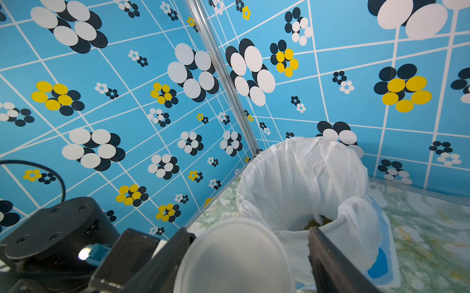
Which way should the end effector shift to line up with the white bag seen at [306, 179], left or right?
right
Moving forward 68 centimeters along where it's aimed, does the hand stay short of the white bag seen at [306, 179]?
No
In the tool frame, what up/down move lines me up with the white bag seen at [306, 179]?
Down: 18.7 centimeters
